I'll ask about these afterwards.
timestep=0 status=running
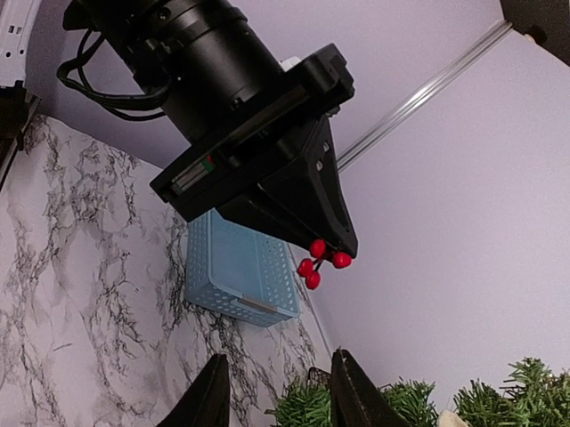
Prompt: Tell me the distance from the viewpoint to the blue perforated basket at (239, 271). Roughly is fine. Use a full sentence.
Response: The z-distance from the camera to the blue perforated basket at (239, 271) is 0.63 m.

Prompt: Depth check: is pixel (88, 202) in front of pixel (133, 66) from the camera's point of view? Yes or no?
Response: No.

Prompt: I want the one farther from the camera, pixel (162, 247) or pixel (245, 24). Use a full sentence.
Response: Of pixel (162, 247) and pixel (245, 24), the more remote from the camera is pixel (162, 247).

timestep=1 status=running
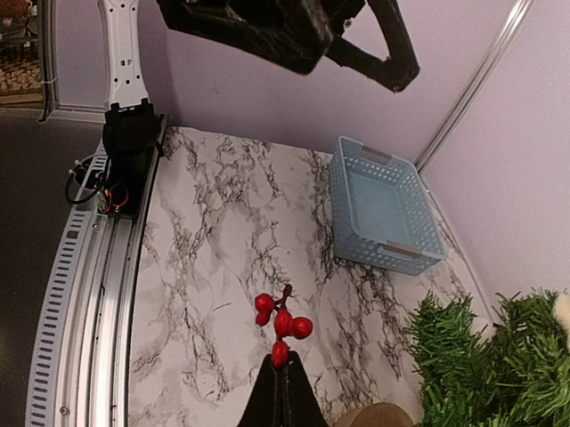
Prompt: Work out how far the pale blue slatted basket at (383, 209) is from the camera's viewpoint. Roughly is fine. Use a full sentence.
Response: Seen from the camera, the pale blue slatted basket at (383, 209) lies at a depth of 0.67 m.

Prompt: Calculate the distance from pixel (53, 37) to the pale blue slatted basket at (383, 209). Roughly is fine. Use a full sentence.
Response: distance from pixel (53, 37) to the pale blue slatted basket at (383, 209) is roughly 0.83 m

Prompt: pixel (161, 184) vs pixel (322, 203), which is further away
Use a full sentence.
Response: From the camera's viewpoint, the farther of pixel (161, 184) and pixel (322, 203) is pixel (322, 203).

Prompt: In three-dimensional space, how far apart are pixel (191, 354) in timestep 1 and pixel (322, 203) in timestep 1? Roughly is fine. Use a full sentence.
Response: Between pixel (191, 354) in timestep 1 and pixel (322, 203) in timestep 1, the distance is 0.39 m.

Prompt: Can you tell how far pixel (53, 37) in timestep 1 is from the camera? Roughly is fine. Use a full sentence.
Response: The z-distance from the camera to pixel (53, 37) in timestep 1 is 0.45 m.

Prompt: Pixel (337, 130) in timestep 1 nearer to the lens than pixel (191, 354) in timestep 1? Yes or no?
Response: No.

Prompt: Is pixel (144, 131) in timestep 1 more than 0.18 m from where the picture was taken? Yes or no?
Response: Yes.

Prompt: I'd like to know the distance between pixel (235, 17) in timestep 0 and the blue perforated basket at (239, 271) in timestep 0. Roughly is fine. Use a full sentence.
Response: As the crow flies, pixel (235, 17) in timestep 0 to the blue perforated basket at (239, 271) in timestep 0 is 0.56 m.

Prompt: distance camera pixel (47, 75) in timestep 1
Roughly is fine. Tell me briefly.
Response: Pixel (47, 75) in timestep 1 is at a depth of 0.50 m.

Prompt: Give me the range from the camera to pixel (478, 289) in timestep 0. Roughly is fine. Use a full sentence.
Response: The estimated depth of pixel (478, 289) in timestep 0 from the camera is 0.54 m.

